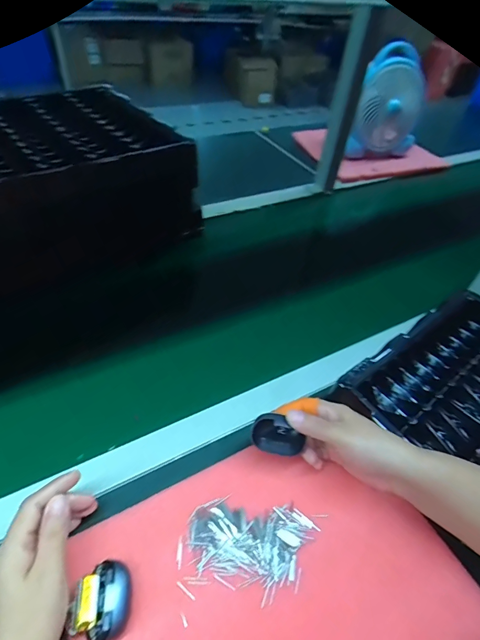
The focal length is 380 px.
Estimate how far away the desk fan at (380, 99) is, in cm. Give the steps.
Edge pixels: (408, 41), (376, 157)
Real size ≈ 30.8 cm
Size in the image = √((408 − 376)² + (157 − 41)²) = 120 px
Depth = focal length × real size / size in the image = 380 × 30.8 / 120 = 97.5 cm
